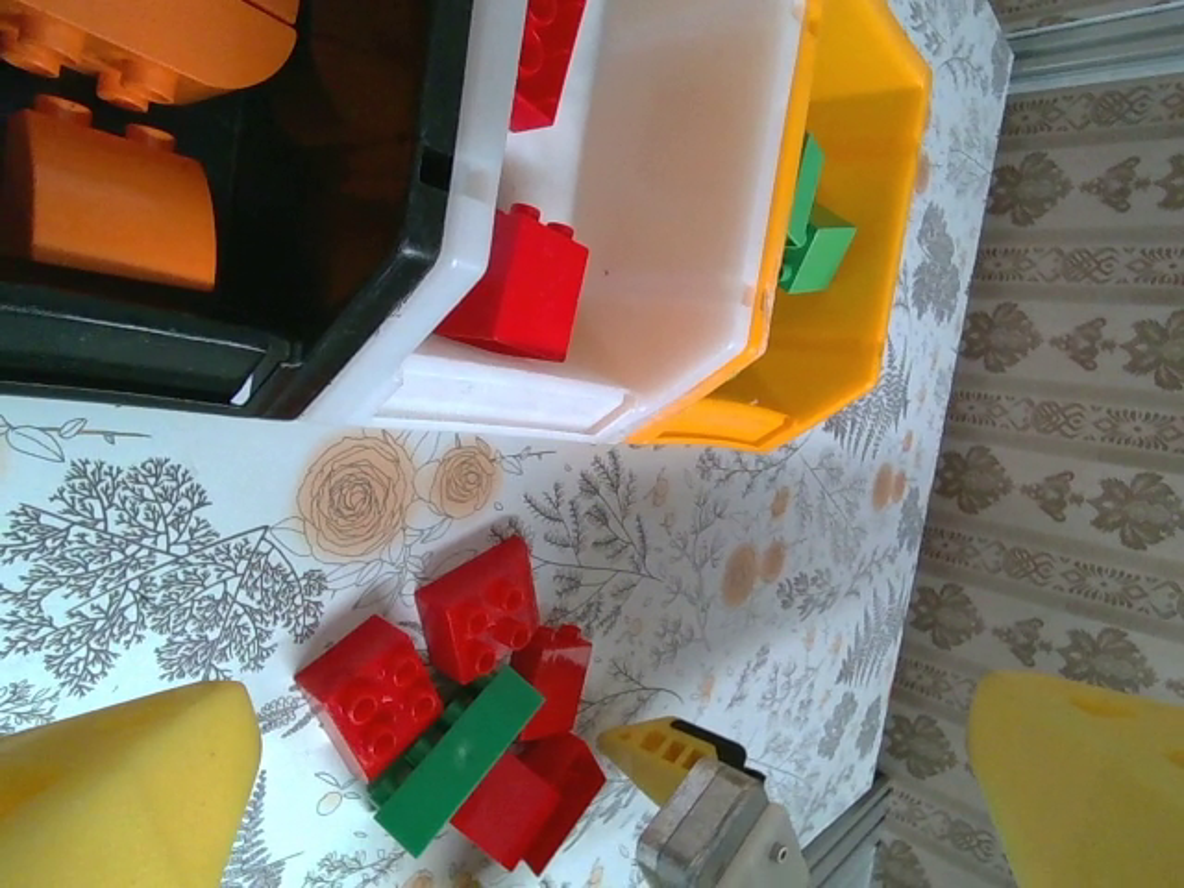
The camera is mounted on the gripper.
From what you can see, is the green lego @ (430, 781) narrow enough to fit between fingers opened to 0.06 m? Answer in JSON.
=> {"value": true}
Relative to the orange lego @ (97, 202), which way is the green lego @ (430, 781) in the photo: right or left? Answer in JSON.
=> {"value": "right"}
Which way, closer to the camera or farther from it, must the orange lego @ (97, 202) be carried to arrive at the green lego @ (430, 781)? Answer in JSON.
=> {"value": "farther"}
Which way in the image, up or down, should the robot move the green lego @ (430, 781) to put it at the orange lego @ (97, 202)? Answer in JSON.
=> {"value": "up"}
